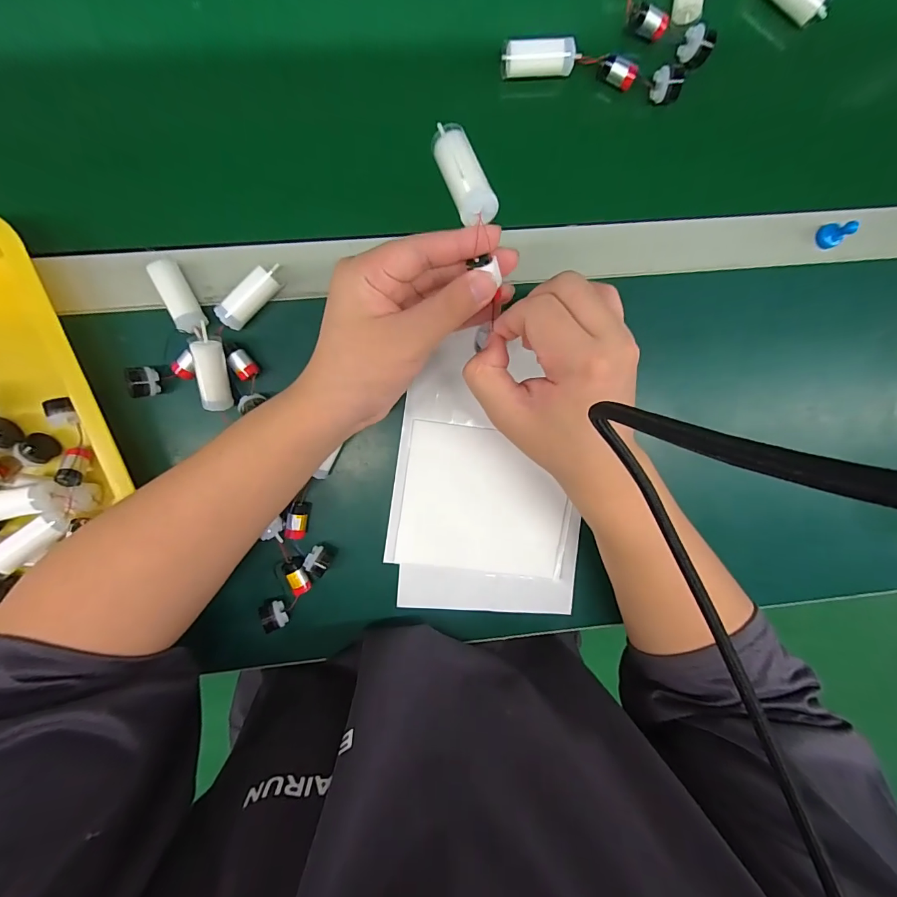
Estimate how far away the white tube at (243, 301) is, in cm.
30.5
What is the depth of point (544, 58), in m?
0.30
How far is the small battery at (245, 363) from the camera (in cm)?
30.9
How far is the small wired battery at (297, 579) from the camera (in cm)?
32.8
